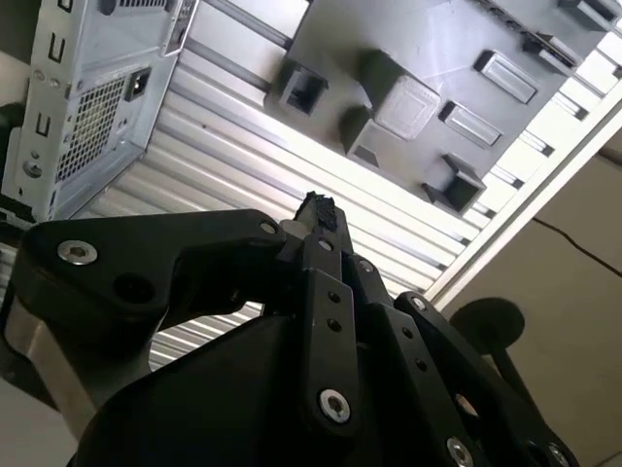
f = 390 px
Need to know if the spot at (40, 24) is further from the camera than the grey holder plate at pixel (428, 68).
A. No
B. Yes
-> A. No
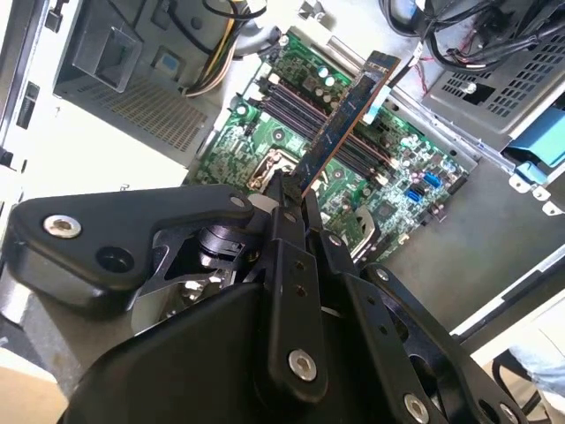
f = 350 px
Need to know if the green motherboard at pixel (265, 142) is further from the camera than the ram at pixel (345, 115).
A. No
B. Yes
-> B. Yes
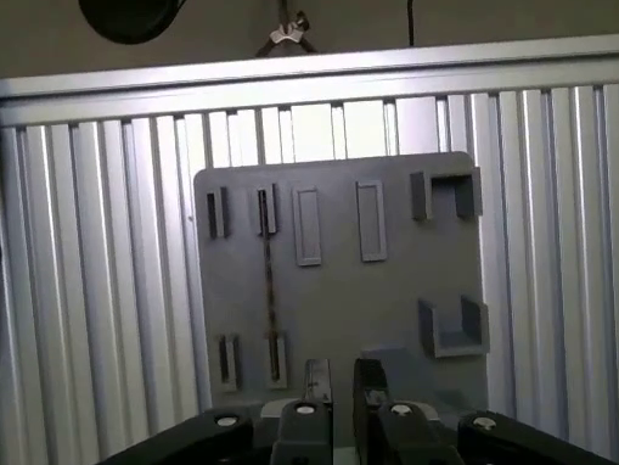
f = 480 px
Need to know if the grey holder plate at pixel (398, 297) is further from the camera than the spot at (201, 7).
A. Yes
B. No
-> B. No
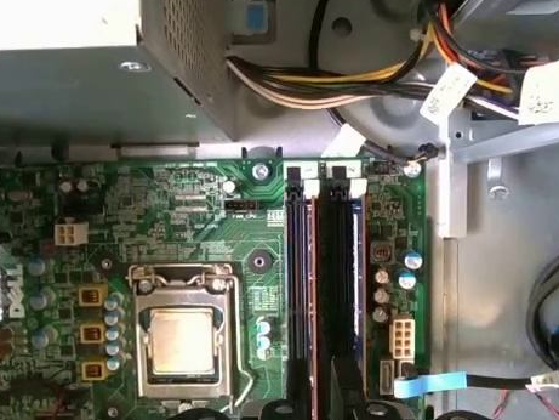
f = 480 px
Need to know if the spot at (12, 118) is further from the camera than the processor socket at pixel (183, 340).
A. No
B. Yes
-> A. No
